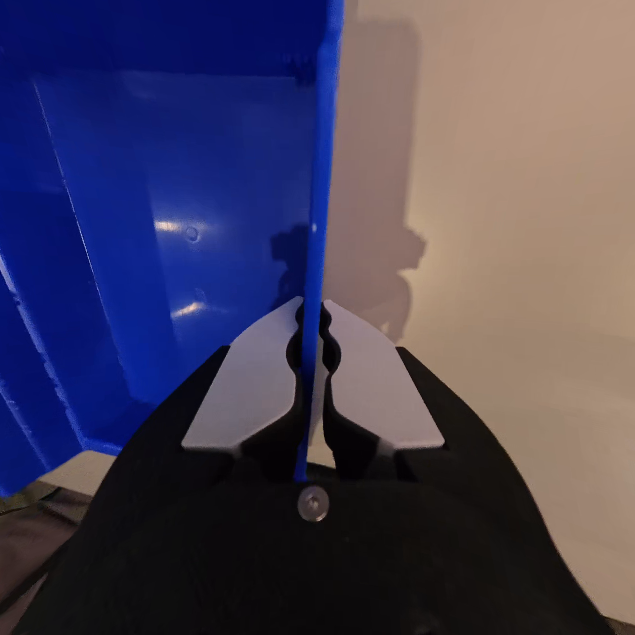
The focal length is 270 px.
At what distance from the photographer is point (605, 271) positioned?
15.4 centimetres

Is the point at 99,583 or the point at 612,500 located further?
the point at 612,500

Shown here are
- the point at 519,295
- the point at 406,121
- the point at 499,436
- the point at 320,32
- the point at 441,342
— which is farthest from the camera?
the point at 499,436

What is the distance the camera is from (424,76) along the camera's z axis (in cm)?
13.3

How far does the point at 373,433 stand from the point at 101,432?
0.27m

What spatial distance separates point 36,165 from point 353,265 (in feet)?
0.69

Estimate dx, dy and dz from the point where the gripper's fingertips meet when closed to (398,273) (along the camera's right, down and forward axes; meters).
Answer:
(0.055, -0.023, 0.030)

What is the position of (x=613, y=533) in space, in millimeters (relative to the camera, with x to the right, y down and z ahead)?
(265, 193, 238)

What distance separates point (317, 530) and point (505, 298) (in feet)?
0.59

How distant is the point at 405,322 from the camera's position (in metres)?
0.19

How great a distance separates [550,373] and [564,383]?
0.043 ft

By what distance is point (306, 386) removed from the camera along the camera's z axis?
10.8cm

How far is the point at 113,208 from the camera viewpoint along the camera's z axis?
0.19 m

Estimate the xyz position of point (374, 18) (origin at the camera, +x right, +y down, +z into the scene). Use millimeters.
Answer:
(27, -142, 127)

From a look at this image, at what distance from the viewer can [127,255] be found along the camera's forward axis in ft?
0.66

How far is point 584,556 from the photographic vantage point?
25.8cm

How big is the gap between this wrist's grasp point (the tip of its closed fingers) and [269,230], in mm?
66

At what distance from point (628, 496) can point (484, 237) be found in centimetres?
25.6

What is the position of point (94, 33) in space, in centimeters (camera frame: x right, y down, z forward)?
(-10.6, -13.6, 12.7)

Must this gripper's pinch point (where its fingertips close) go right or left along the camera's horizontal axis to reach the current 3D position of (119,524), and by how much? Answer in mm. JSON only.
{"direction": "left", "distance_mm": 36}

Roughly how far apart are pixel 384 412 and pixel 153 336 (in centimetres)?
22.3

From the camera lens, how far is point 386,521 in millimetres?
48

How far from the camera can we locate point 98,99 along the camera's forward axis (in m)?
0.16

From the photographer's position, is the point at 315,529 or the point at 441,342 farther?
the point at 441,342

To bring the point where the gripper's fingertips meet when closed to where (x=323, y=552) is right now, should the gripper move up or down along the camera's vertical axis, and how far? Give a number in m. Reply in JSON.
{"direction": "down", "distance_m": 0.045}

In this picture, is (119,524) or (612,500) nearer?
(119,524)

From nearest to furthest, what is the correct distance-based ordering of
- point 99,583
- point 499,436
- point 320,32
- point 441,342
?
point 99,583, point 320,32, point 441,342, point 499,436
